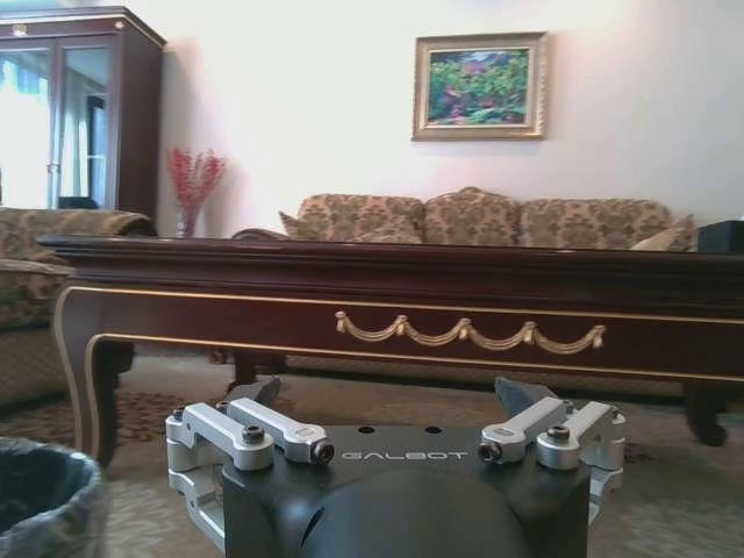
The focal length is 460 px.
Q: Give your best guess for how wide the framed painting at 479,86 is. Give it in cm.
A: 80.4 centimeters.
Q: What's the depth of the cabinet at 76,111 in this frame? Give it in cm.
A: 293.9 centimeters.
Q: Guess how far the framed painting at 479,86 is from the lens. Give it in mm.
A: 2818 millimeters.
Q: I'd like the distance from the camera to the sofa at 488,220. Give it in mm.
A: 2525 millimeters.
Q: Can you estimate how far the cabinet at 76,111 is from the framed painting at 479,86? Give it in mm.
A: 2593 millimeters.
